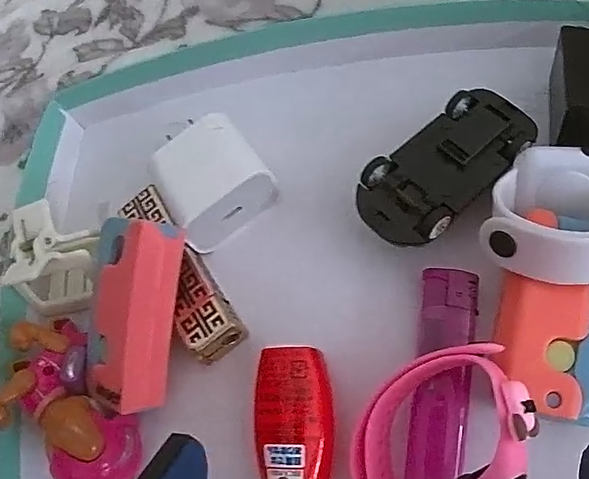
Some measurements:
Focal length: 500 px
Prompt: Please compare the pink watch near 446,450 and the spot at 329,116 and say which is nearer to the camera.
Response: Should be the pink watch near 446,450.

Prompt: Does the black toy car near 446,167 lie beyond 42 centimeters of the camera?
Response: No.

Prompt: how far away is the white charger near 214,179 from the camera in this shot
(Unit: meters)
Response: About 0.192 meters from the camera.

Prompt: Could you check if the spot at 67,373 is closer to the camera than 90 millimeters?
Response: No.

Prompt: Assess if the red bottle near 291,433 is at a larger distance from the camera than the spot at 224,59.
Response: No.

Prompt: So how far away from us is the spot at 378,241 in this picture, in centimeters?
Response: Estimated at 19.3 centimeters.

